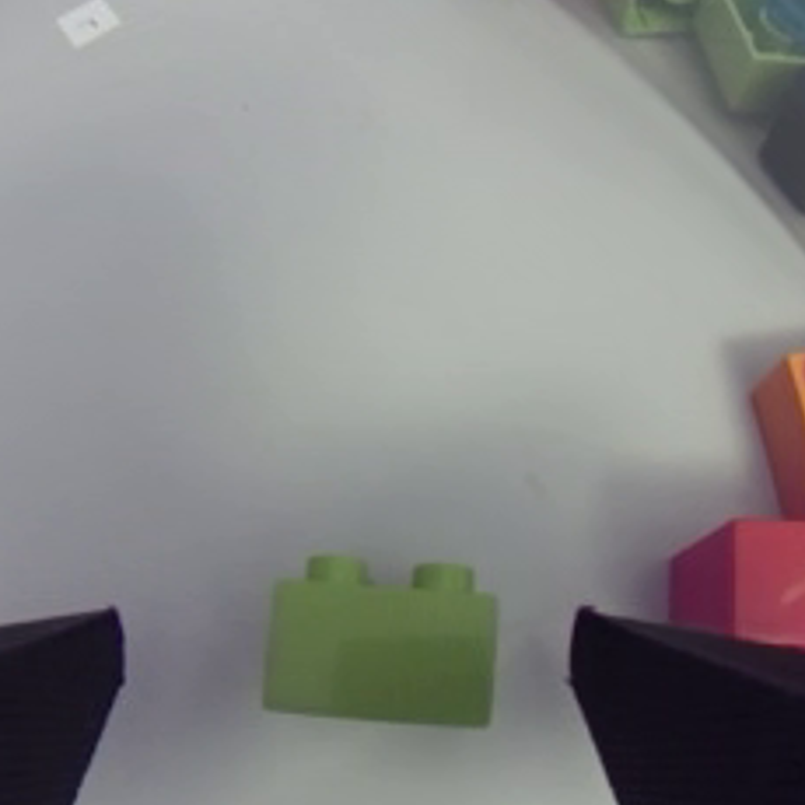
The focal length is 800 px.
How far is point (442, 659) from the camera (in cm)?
10.6
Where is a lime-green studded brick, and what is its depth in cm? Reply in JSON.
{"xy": [383, 652], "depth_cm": 10.7}
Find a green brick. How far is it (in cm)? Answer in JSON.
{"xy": [750, 50], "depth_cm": 13.3}
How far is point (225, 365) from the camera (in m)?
0.16
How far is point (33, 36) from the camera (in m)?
0.20
